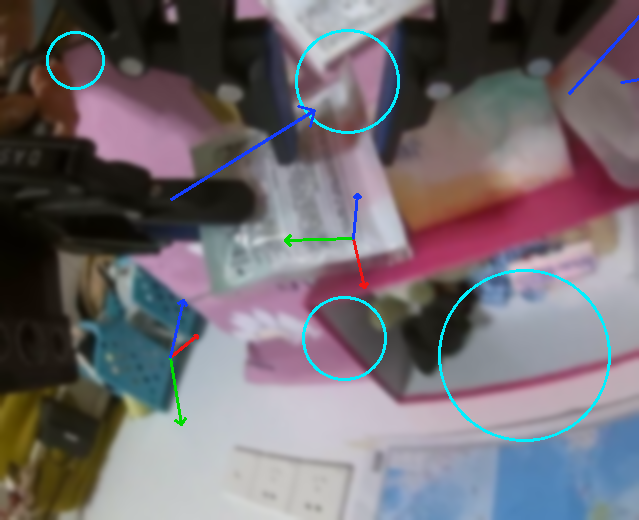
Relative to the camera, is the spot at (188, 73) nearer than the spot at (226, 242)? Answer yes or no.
Yes.

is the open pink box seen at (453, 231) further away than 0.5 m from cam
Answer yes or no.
No.

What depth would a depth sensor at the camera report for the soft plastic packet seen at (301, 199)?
About 0.127 m.

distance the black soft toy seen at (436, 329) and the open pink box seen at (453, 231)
About 0.107 m.

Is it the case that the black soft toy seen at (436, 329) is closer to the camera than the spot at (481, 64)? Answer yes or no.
No.

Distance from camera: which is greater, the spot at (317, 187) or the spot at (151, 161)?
The spot at (151, 161).

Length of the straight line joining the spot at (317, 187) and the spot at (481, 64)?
About 0.076 m.

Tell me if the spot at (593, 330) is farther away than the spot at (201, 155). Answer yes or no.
Yes.

